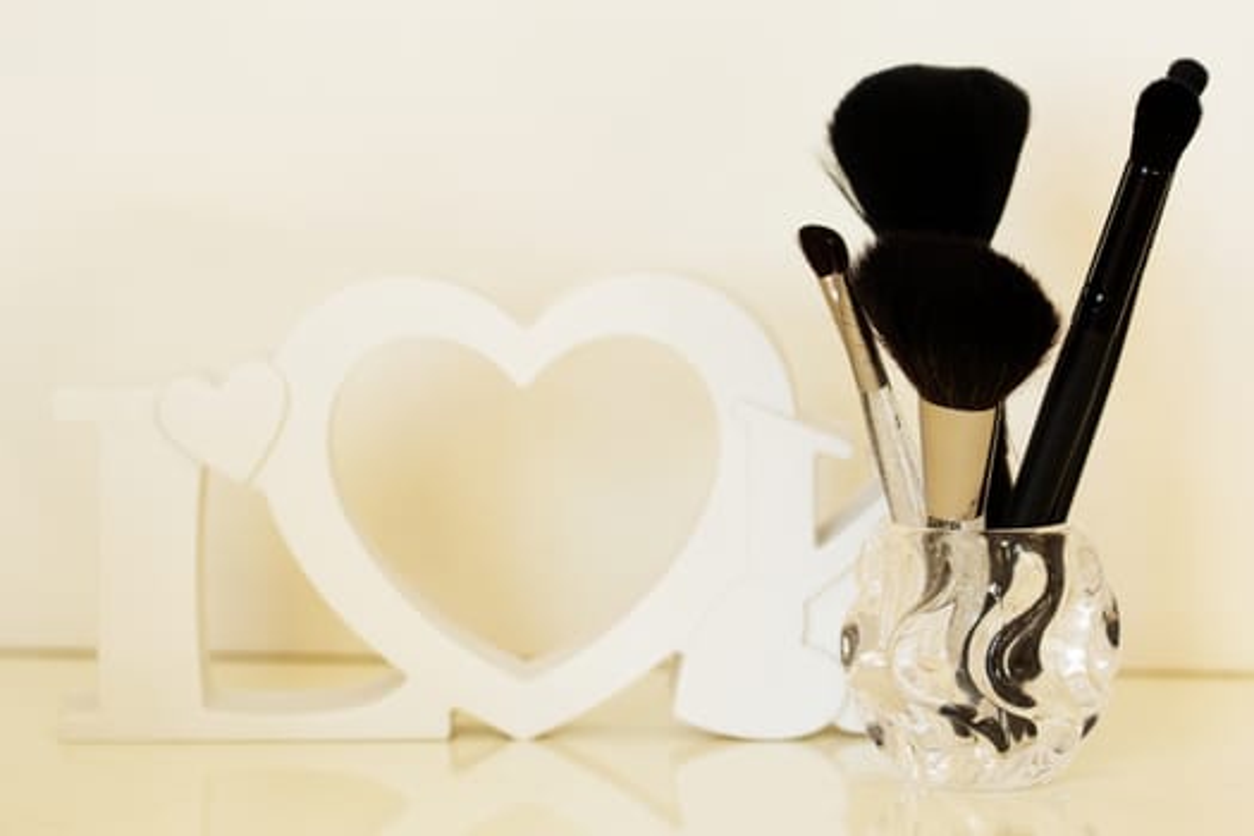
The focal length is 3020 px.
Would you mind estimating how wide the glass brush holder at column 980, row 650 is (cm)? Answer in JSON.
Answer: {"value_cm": 7.3}
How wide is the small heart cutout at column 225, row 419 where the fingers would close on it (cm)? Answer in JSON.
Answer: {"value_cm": 3.6}
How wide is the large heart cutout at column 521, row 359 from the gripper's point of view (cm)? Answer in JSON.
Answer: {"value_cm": 15.0}
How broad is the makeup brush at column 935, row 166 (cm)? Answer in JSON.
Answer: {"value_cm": 5.1}
